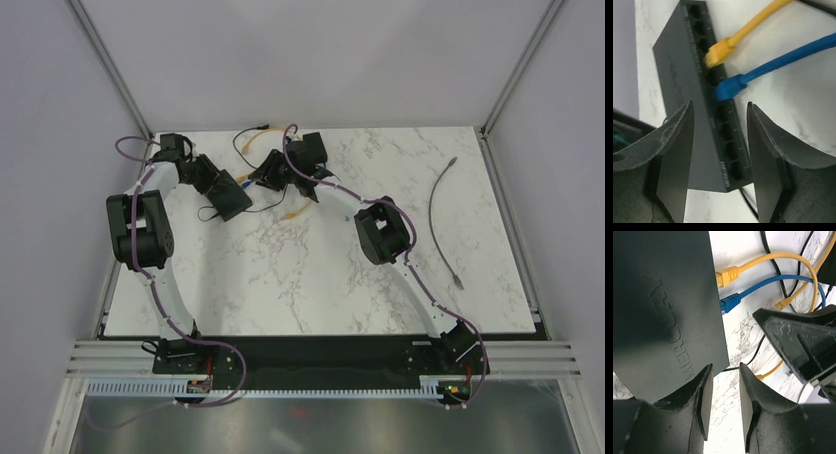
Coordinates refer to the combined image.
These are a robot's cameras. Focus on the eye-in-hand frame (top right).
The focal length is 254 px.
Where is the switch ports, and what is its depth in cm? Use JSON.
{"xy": [724, 115], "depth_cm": 19.7}
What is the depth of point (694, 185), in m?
0.225
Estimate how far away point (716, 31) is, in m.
0.219
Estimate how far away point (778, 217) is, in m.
0.070
